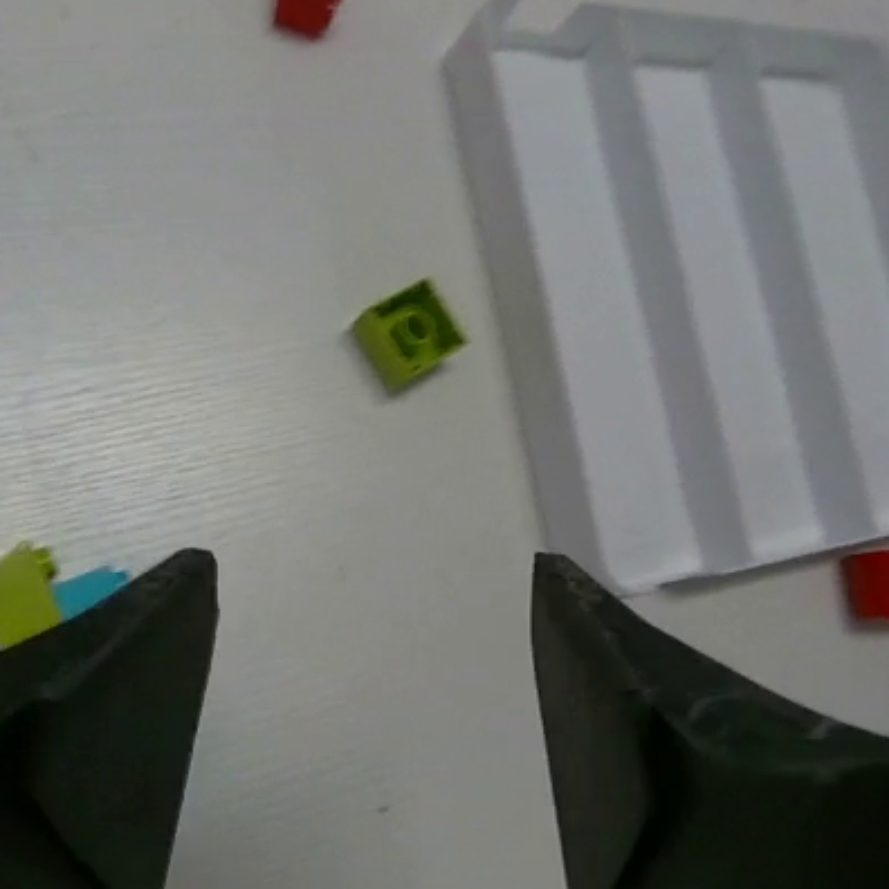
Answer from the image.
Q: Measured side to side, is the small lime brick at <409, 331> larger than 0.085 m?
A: no
